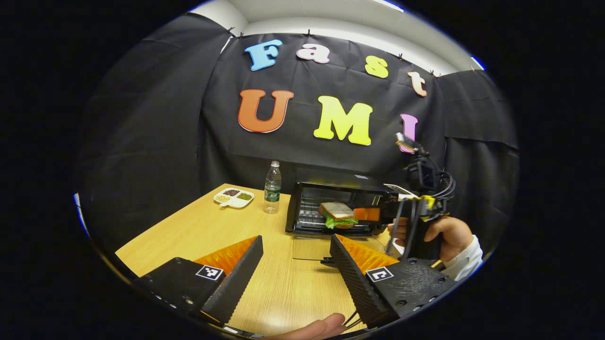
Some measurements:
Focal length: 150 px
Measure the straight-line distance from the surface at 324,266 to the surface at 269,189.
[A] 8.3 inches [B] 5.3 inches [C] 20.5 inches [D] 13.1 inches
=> D
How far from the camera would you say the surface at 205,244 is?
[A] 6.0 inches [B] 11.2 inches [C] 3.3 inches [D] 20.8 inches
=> B
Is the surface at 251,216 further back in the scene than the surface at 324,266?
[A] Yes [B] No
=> A
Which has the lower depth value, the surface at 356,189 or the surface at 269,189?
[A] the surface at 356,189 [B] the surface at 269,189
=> A
